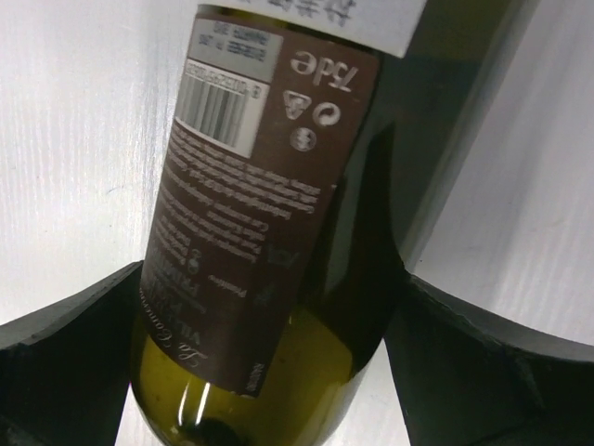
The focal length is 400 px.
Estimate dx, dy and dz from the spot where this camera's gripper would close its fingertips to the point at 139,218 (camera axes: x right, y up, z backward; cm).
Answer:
(-5.4, 1.9, -1.8)

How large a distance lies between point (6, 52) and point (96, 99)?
4.5cm

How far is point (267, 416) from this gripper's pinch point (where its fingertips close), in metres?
0.06

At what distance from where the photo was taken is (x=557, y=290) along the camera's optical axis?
0.488 ft

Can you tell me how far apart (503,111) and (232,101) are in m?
0.10

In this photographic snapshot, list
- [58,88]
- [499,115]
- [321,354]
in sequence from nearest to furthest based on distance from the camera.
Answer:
[321,354], [499,115], [58,88]

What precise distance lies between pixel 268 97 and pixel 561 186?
4.49 inches

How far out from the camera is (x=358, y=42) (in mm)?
71

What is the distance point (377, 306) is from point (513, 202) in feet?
0.23

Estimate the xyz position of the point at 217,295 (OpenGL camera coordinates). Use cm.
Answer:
(-1.7, -1.6, -8.5)

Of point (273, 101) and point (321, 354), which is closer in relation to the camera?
point (273, 101)

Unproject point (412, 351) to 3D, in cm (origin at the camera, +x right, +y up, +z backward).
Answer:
(3.2, -3.6, -11.4)

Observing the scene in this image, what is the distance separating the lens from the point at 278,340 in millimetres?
89

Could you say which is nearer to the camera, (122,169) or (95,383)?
(95,383)

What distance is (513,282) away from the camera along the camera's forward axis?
15.0cm

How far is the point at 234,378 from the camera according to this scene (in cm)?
9.0

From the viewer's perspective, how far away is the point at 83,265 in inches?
7.03

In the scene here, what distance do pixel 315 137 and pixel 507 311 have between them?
0.12 metres

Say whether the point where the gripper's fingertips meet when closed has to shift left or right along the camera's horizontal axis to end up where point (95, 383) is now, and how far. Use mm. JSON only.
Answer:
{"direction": "left", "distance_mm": 38}

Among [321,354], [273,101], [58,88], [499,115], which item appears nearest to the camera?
[273,101]

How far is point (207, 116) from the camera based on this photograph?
0.260 ft

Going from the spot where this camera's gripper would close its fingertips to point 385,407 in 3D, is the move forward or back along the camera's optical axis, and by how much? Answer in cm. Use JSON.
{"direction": "forward", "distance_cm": 2.5}

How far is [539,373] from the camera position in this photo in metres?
0.06

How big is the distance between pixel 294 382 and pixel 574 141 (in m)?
0.12

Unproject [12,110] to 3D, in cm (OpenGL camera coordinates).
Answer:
(-12.2, 4.9, -16.2)

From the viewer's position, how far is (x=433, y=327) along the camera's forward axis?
10.0 centimetres

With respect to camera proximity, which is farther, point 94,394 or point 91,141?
point 91,141
